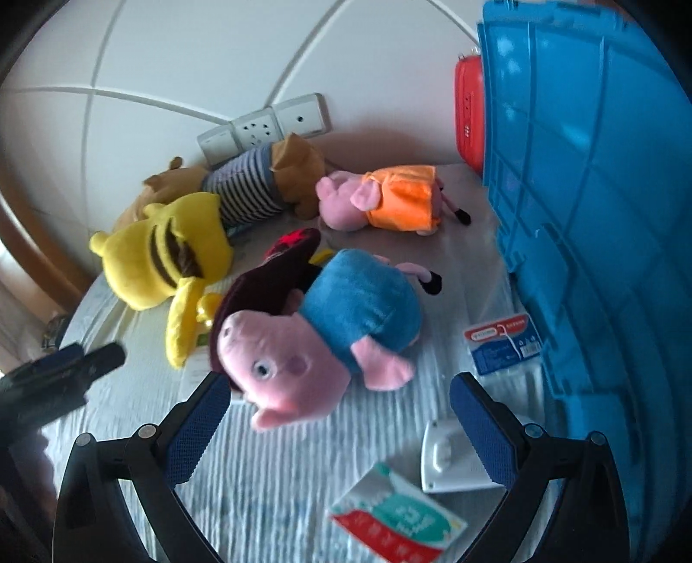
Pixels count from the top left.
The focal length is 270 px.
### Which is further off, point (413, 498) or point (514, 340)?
Probably point (514, 340).

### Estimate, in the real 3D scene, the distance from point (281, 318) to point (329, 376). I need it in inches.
That's roughly 2.4 in.

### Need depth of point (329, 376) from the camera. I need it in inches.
8.0 in from the camera.

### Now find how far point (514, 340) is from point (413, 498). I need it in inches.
The distance is about 6.7 in.

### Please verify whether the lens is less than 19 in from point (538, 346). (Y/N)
Y.

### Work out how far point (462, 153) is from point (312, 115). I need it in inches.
Approximately 11.5 in.

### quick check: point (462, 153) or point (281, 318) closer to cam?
Going with point (281, 318).

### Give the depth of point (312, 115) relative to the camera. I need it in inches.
Depth: 16.0 in.

